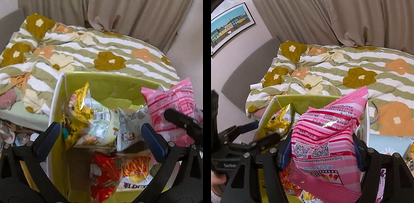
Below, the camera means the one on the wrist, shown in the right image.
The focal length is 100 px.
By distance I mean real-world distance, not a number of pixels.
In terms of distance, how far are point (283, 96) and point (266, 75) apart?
2.729 ft

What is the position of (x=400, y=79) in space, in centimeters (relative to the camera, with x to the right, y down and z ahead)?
(61.2, -17.1, 45.3)

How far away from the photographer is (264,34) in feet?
3.38

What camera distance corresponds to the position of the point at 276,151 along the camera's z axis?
0.07 metres

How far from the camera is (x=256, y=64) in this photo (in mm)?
970

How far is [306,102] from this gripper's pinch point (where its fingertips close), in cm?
13.2

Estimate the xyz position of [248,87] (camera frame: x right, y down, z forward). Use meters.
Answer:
(-0.753, -0.174, 0.934)

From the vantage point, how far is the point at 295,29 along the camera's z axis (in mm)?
1034

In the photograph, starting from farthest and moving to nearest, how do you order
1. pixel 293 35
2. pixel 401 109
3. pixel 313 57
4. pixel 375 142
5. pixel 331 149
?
pixel 293 35
pixel 313 57
pixel 401 109
pixel 375 142
pixel 331 149

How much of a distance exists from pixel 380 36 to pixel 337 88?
88.7cm

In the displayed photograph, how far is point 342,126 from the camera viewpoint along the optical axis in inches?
3.39

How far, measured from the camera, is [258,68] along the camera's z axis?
993 mm

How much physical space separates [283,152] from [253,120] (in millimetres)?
1315

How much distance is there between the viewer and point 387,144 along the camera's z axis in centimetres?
19.0

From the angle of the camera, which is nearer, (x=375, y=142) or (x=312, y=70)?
(x=375, y=142)

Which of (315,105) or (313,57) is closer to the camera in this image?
(315,105)

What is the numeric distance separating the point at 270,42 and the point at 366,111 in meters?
1.46

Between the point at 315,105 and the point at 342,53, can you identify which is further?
the point at 342,53

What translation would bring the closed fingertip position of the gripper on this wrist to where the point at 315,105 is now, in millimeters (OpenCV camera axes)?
(-5, -34, 115)

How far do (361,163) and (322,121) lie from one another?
2.18 inches

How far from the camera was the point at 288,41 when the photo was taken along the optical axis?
2.983 feet

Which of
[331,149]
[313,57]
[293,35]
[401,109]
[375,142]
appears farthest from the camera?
[293,35]

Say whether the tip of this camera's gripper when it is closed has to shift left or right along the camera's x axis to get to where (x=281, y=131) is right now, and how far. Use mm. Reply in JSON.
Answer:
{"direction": "left", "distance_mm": 94}

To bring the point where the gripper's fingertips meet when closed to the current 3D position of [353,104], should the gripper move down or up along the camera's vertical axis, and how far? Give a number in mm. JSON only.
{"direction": "up", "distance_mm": 40}

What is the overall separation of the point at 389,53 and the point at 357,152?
97.9cm

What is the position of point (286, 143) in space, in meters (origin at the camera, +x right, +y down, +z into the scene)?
(-0.027, 0.041, 0.086)

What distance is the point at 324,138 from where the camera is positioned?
86 mm
